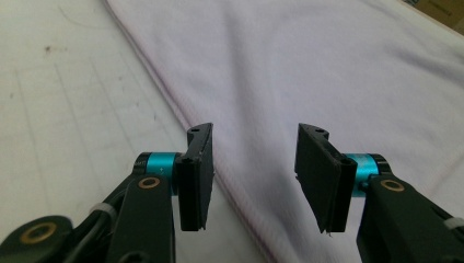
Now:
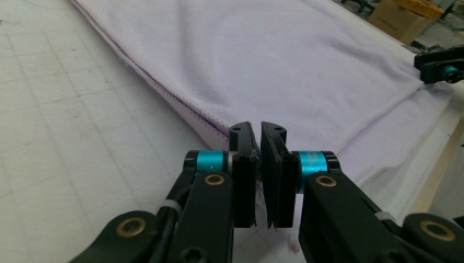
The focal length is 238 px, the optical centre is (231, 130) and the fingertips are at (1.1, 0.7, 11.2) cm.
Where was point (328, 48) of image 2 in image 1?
[395, 61]
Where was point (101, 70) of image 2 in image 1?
[149, 103]
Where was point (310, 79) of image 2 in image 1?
[378, 105]
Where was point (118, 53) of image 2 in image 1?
[158, 85]
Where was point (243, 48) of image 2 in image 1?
[300, 68]
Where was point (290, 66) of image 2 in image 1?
[354, 89]
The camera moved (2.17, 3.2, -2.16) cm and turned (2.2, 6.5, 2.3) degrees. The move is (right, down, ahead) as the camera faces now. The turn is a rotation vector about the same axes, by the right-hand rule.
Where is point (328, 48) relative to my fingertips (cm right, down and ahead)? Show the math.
Same point in image 1: (395, 61)
Lens distortion: small
Without the rotation = (395, 61) rotated by (-2.2, -6.5, -2.3) degrees = (354, 70)
Shift in x = 354 - 328 = 26 px
Pixels from centre = 354 - 231 = 123 px
Depth = (focal length · move right - pixels from centre · move ahead) / shift = (238 · 2.17 - 123 · (-2.16)) / 26 = (516.46 - (-265.68)) / 26 = 782.14 / 26 = 30.1 cm
Right of the camera ≈ 12.5 cm
Down from the camera ≈ -10.4 cm
From the fingertips = (right, down, depth) - fingertips = (12.5, -10.4, 30.1) - (1.1, 0.7, 11.2) = (11.4, -11.1, 18.9) cm
Would the fingertips close on that exact spot? no
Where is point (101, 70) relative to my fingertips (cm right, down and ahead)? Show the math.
Same point in image 1: (149, 103)
Lens distortion: small
Without the rotation = (149, 103) rotated by (-2.2, -6.5, -2.3) degrees = (117, 115)
Shift in y = 115 - 70 = 45 px
Pixels from centre = 115 - 130 = -15 px
Depth = (focal length · move down - pixels from centre · move ahead) / shift = (238 · 3.2 - (-15) · (-2.16)) / 45 = (761.6 - 32.4) / 45 = 729.2 / 45 = 16.2 cm
Right of the camera = (x - centre x) · depth / focal length = (101 - 231) · 16.2 / 238 = -8.8 cm
Down from the camera = (y - centre y) · depth / focal length = (70 - 130) · 16.2 / 238 = -4.1 cm
From the fingertips = (right, down, depth) - fingertips = (-8.8, -4.1, 16.2) - (1.1, 0.7, 11.2) = (-9.9, -4.8, 5.0) cm
Would the fingertips close on that exact spot? no
